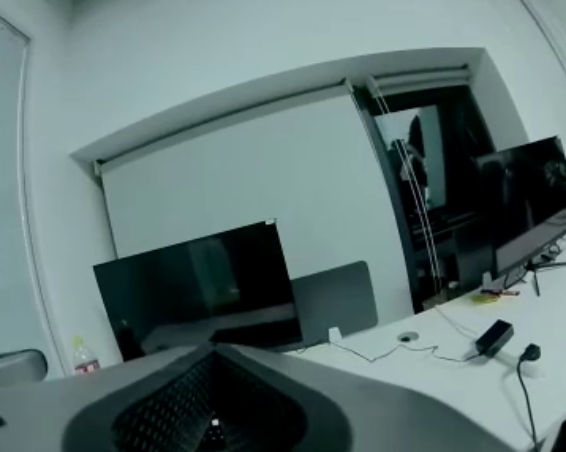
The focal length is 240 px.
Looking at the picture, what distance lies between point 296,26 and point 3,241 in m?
1.49

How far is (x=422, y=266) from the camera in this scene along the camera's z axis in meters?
1.15

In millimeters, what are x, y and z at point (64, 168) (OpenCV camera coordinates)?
(-999, -290, 803)

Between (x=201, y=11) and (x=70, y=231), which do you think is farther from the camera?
(x=201, y=11)

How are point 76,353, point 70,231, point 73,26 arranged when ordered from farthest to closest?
point 73,26, point 70,231, point 76,353

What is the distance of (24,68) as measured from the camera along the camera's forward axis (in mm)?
614

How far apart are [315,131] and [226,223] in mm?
568

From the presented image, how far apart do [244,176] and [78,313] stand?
3.036 ft

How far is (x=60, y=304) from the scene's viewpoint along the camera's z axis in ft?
2.05

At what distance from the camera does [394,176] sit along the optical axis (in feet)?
3.80

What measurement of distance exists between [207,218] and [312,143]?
572 millimetres

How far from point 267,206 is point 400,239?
2.018ft

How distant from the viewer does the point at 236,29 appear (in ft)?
3.02

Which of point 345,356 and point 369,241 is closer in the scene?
point 345,356

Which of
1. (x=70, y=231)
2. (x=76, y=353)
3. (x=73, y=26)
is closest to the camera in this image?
(x=76, y=353)

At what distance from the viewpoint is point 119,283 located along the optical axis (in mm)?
661

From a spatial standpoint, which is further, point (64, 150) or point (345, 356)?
point (64, 150)

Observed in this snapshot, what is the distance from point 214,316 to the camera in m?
0.68

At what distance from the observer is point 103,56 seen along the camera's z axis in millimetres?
885

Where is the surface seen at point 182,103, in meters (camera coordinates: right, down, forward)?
(-0.398, -0.528, 0.888)

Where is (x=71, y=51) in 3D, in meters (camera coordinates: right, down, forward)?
(-1.168, -1.094, 0.880)

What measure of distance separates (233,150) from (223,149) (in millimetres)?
45

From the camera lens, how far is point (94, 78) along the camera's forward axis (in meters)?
0.87
